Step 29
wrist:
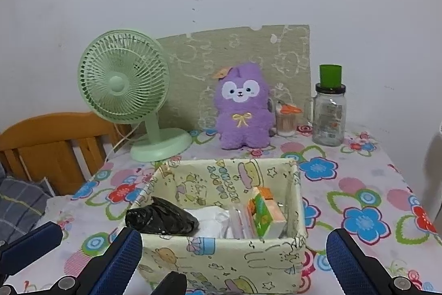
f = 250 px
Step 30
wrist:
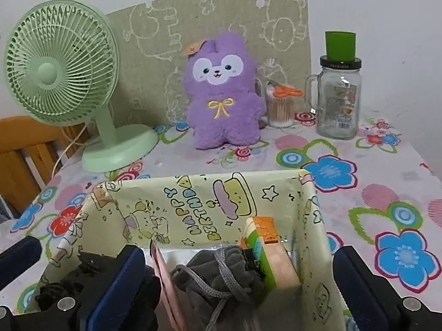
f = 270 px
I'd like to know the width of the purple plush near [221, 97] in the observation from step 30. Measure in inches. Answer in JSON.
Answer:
{"answer_in": 5.0}
